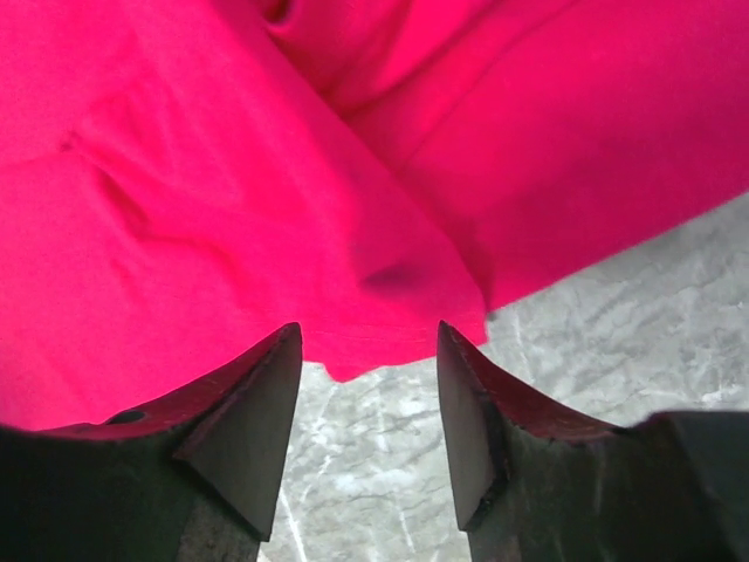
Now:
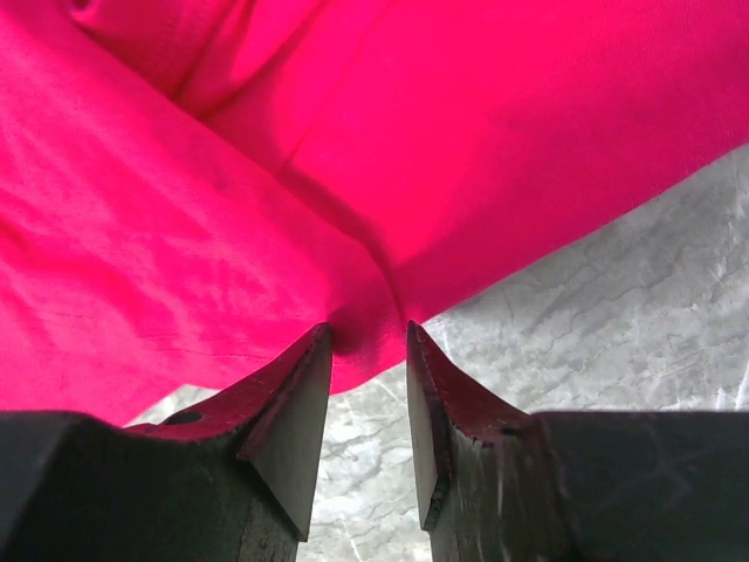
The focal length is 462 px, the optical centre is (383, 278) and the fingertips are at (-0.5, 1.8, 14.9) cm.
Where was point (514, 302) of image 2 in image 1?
[582, 293]
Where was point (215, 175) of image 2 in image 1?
[348, 168]
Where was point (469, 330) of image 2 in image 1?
[539, 317]
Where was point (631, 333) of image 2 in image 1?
[683, 325]
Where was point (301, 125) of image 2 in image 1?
[424, 133]
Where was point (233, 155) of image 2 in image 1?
[366, 153]
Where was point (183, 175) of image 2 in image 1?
[317, 167]
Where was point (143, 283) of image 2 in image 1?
[249, 261]
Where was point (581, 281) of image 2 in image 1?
[643, 278]
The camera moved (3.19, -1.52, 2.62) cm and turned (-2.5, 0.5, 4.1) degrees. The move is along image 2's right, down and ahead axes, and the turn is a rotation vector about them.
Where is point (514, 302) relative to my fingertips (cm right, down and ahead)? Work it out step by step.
Same point in image 1: (582, 293)
Lens distortion: small
Corrected for the turn = (582, 293) rotated by (2.5, -0.5, -4.1) degrees = (577, 259)
Parallax in x = 577 - 514 = 63 px
Pixels from centre = 577 - 383 = 194 px
Depth = (focal length * move right - pixels from centre * move ahead) / parallax = (462 * 3.19 - 194 * 2.62) / 63 = (1473.78 - 508.28) / 63 = 965.5 / 63 = 15.3 cm
Right of the camera = (x - centre x) * depth / focal length = (514 - 383) * 15.3 / 462 = 4.3 cm
Down from the camera = (y - centre y) * depth / focal length = (302 - 278) * 15.3 / 462 = 0.8 cm
Offset = (right, down, depth) - fingertips = (4.3, 0.8, 15.3) - (-0.5, 1.8, 14.9) = (4.8, -1.0, 0.4) cm
Would closing now pinch that exact spot? maybe
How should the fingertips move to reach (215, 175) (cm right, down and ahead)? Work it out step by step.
Same point in image 1: (348, 168)
Lens distortion: small
Corrected for the turn = (348, 168) rotated by (2.5, -0.5, -4.1) degrees = (335, 149)
Parallax in x = 335 - 215 = 120 px
Pixels from centre = 335 - 383 = -48 px
Depth = (focal length * move right - pixels from centre * move ahead) / parallax = (462 * 3.19 - (-48) * 2.62) / 120 = (1473.78 - (-125.76)) / 120 = 1599.54 / 120 = 13.3 cm
Right of the camera = (x - centre x) * depth / focal length = (215 - 383) * 13.3 / 462 = -4.8 cm
Down from the camera = (y - centre y) * depth / focal length = (175 - 278) * 13.3 / 462 = -3.0 cm
Offset = (right, down, depth) - fingertips = (-4.8, -3.0, 13.3) - (-0.5, 1.8, 14.9) = (-4.3, -4.8, -1.6) cm
Would closing now pinch that exact spot? no
